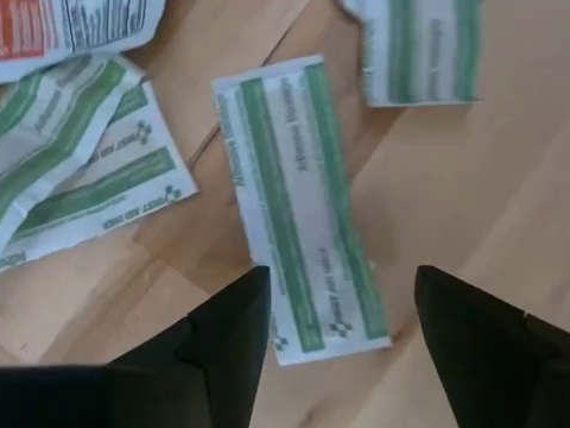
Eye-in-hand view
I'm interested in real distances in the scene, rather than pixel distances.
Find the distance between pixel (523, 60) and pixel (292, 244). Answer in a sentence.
The distance is about 9.5 cm.

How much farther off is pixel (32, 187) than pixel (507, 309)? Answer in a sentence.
Pixel (32, 187) sits 4.7 cm further back.

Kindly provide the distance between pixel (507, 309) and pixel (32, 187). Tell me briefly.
~13.1 cm

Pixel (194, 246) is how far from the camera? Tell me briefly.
Estimated at 12.2 cm.

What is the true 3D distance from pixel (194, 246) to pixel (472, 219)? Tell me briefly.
approx 8.8 cm

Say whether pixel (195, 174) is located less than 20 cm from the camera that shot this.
yep

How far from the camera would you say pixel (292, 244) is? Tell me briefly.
Close to 11.9 cm.

